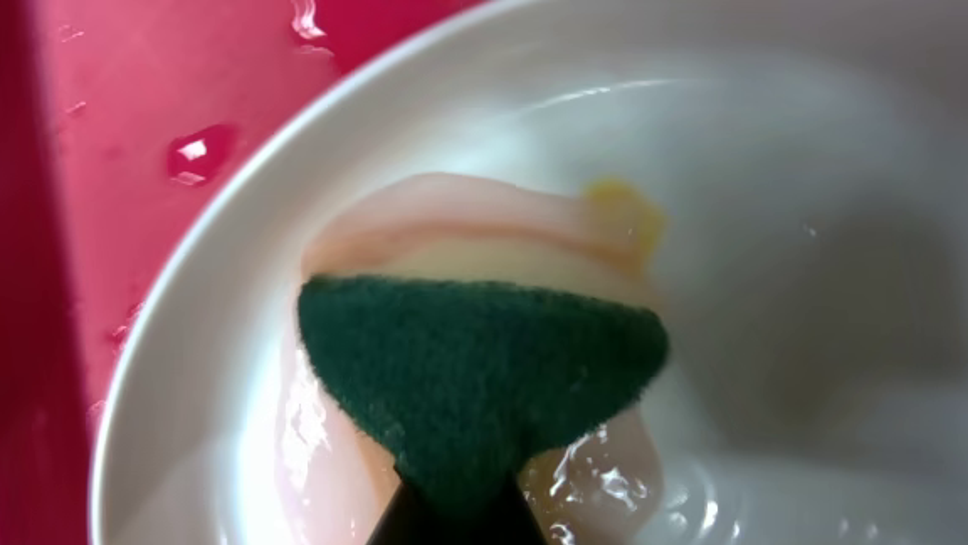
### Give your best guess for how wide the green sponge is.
3.2 centimeters

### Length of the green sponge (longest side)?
4.6 centimeters

